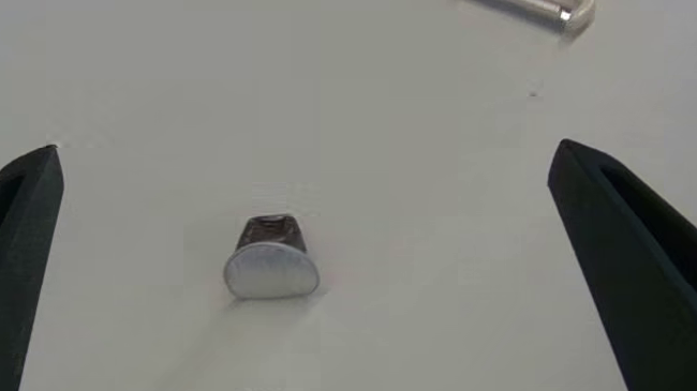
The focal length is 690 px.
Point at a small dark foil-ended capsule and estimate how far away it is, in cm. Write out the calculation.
Pixel: (268, 269)
Endpoints: (267, 215), (273, 297)
Span in the image = sqrt((273 - 267)^2 + (297 - 215)^2) = 82 px
Physical span ≈ 3.2 cm
Depth = focal length * physical span / span in the image = 690 * 3.2 / 82 = 26.9 cm
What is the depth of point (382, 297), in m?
0.271
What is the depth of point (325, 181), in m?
0.301
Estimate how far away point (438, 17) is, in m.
0.336
